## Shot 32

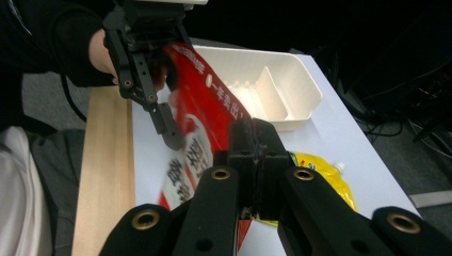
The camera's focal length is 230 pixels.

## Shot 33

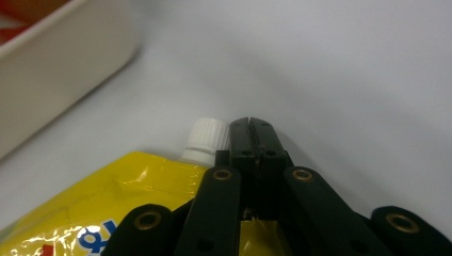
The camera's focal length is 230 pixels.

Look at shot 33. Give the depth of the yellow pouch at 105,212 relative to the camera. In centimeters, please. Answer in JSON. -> {"estimate_cm": 7.7}
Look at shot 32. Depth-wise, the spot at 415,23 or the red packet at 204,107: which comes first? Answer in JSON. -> {"estimate": "red packet at 204,107"}
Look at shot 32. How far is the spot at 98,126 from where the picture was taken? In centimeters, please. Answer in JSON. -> {"estimate_cm": 39.4}
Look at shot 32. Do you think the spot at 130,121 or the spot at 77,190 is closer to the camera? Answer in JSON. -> {"estimate": "spot at 77,190"}
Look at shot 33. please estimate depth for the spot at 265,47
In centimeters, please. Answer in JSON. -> {"estimate_cm": 13.9}
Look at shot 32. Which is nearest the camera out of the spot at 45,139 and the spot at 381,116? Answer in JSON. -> {"estimate": "spot at 45,139"}
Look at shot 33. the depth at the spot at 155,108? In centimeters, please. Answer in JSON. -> {"estimate_cm": 12.9}
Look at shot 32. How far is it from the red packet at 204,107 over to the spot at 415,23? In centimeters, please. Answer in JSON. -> {"estimate_cm": 142.3}
